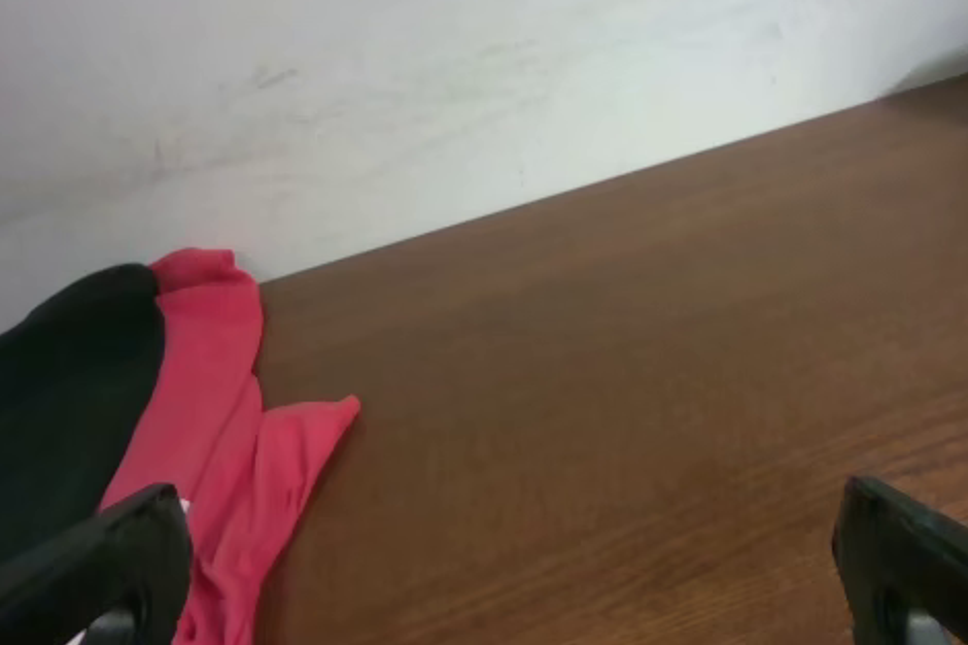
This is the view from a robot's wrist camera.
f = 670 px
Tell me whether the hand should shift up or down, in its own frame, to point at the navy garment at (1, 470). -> The gripper should go down.
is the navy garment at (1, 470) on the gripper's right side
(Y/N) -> N
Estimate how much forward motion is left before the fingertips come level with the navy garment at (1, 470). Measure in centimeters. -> Close to 23.1 centimeters.
